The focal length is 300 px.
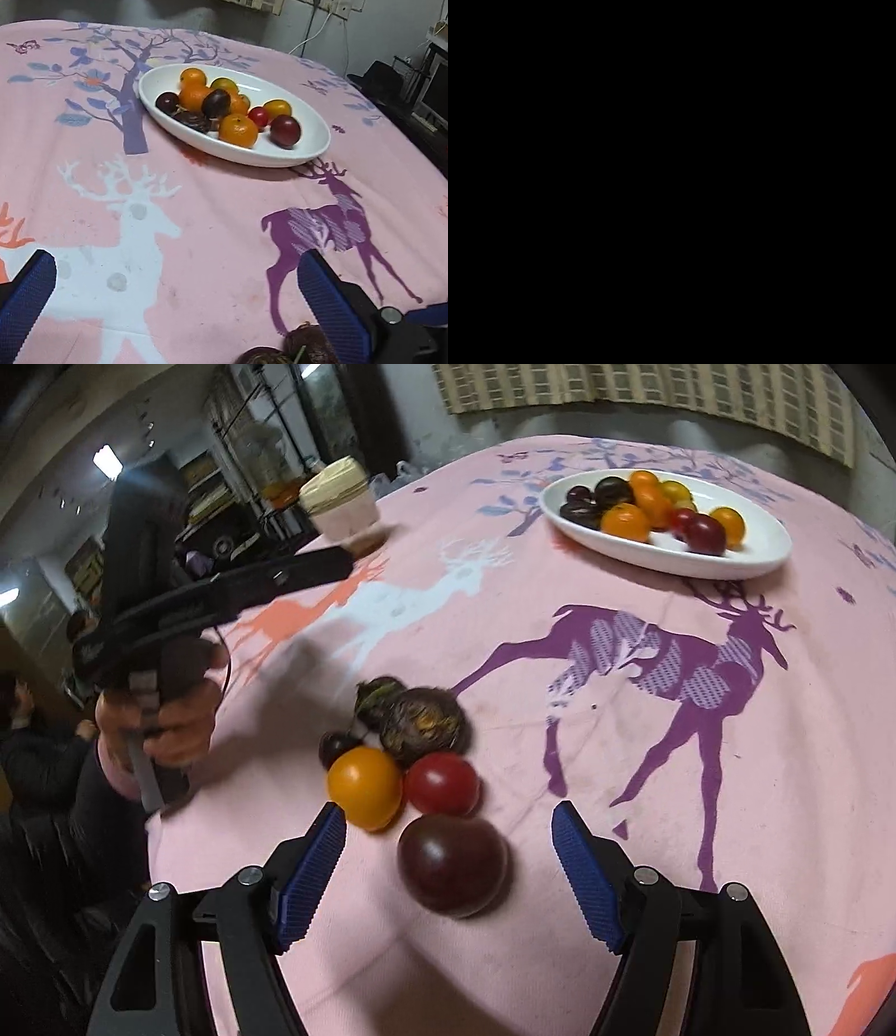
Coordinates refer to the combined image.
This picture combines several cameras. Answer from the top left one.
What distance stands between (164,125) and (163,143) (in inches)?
0.79

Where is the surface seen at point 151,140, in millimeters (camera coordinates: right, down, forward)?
(-75, -43, 301)

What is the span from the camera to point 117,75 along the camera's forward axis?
0.405m

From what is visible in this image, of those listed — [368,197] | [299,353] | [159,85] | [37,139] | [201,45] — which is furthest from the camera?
[201,45]

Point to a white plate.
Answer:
(305, 149)

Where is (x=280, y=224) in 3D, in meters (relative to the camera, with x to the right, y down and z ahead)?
(0.051, 0.038, 0.263)

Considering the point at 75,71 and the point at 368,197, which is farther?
the point at 75,71

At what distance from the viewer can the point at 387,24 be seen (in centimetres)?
123.4

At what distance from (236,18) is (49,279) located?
1.220 meters

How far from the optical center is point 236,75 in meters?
0.473

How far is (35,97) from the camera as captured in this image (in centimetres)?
30.2

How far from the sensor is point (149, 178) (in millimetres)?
259

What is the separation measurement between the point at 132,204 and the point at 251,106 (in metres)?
0.270

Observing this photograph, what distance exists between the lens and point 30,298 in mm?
78

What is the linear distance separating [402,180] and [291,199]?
240mm

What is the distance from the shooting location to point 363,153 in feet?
1.436

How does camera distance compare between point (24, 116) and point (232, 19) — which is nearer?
point (24, 116)

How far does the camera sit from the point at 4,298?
0.065m
